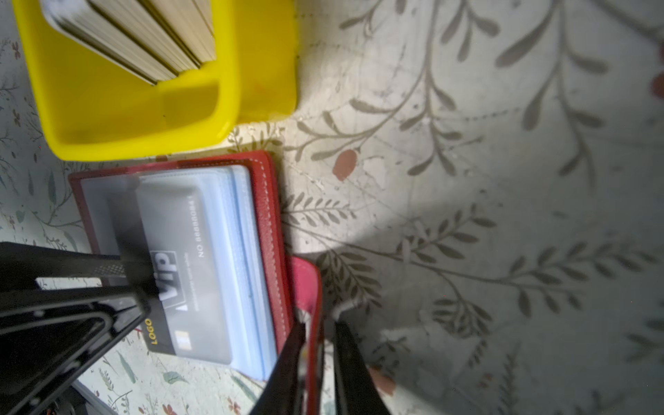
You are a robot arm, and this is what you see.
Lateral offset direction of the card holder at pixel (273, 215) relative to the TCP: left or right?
Left
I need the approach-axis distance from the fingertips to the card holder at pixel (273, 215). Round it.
Around 2 centimetres
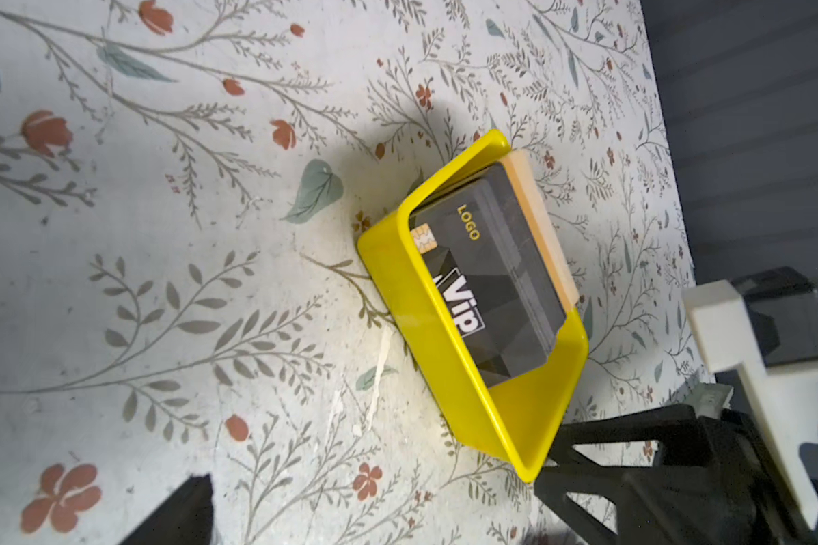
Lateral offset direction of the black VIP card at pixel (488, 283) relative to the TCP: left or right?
Right
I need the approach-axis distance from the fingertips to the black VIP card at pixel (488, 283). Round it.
Around 11 centimetres
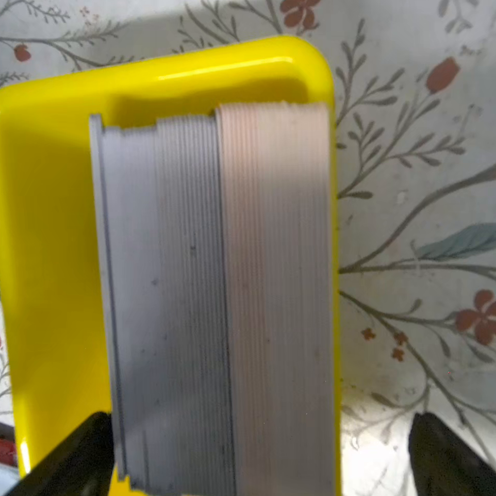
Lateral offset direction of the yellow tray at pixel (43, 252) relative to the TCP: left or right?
Left
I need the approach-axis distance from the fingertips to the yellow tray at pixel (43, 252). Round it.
Around 3 centimetres
